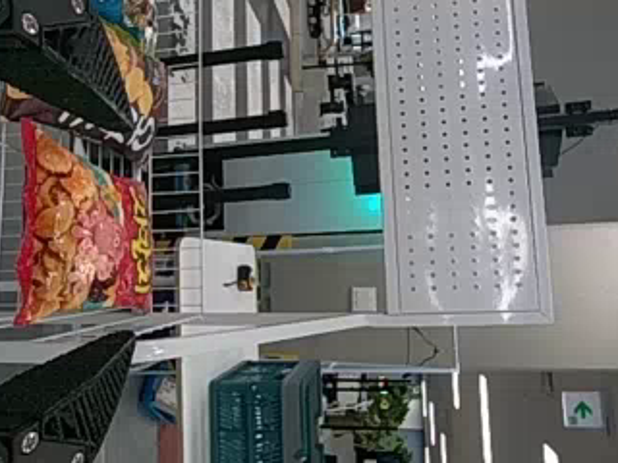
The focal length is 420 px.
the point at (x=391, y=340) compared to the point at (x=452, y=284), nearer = point at (x=452, y=284)
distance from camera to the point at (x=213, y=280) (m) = 1.17
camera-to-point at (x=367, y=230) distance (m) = 2.22
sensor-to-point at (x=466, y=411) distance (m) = 3.01
